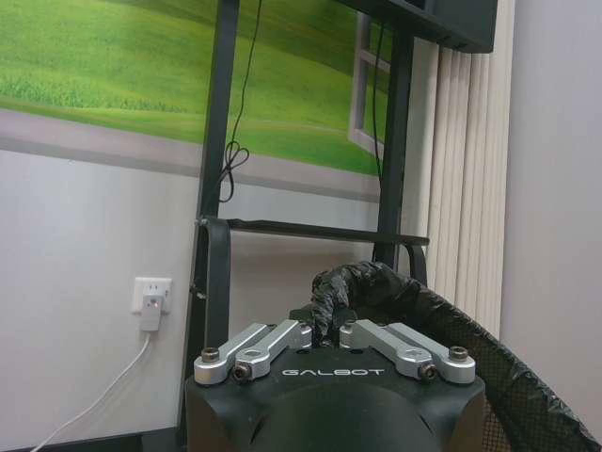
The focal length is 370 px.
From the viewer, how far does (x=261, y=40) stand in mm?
1000

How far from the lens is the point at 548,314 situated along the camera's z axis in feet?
3.660

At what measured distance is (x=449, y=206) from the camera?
111.2 cm

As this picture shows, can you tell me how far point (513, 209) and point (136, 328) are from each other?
1.191 metres

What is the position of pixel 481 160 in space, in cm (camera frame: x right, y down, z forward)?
(57.2, -22.2, 117.0)

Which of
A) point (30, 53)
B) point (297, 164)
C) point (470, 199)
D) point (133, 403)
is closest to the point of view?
point (30, 53)

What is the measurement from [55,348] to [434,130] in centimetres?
113.3

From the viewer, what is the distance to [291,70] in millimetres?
1039

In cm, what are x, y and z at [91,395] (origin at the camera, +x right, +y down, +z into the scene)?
(-47.4, 37.6, 83.6)

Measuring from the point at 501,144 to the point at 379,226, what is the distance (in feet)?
1.742

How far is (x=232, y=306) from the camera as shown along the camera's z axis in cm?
97.7

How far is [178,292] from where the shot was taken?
91.7cm

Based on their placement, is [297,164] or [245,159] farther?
[297,164]

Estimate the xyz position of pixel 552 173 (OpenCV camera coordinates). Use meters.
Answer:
(0.775, -0.174, 1.131)

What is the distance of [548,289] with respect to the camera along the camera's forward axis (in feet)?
3.677

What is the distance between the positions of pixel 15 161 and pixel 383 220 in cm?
88.6

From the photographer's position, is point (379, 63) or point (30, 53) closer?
point (30, 53)

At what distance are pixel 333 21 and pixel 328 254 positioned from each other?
692mm

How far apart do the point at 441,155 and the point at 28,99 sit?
1.045 meters

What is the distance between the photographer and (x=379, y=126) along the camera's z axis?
115.8 centimetres

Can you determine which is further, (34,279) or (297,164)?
(297,164)

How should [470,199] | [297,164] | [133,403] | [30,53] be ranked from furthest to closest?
[470,199] > [297,164] > [133,403] > [30,53]

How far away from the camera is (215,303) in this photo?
678mm
